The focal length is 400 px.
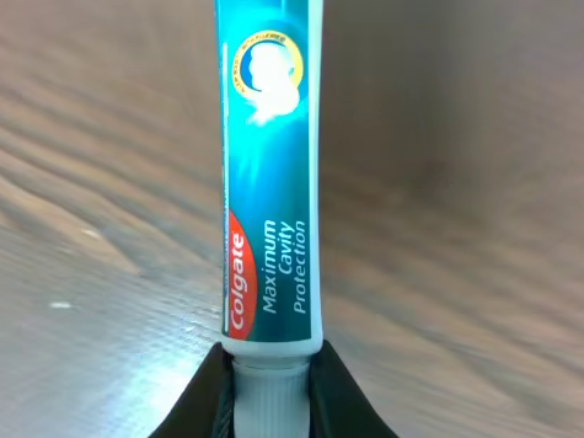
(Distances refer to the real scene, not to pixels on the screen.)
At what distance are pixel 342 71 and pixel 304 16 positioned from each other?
0.093 metres

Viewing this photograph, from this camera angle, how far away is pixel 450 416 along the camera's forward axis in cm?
15.8

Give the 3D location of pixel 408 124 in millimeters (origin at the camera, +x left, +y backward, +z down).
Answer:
(-46, -164, -38)

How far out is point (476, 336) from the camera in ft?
0.526

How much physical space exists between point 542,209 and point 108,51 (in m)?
0.188

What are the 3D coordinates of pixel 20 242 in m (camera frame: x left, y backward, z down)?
(0.113, -0.156, 0.010)

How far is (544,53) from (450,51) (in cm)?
3.7

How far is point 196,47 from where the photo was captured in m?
0.163

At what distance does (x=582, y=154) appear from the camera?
16.6 centimetres

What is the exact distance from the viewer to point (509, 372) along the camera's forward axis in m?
0.160

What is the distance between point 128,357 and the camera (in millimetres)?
156

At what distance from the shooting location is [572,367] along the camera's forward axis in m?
0.161

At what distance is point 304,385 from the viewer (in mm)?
80

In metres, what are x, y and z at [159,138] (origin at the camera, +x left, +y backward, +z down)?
(0.055, -0.161, -0.033)

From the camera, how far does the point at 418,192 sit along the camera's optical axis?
6.41 inches

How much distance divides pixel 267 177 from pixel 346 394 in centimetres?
4.1

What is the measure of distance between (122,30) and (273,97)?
0.406 ft

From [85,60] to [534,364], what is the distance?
21.9 cm

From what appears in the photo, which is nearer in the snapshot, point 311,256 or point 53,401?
point 311,256

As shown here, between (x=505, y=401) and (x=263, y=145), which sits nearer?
(x=263, y=145)
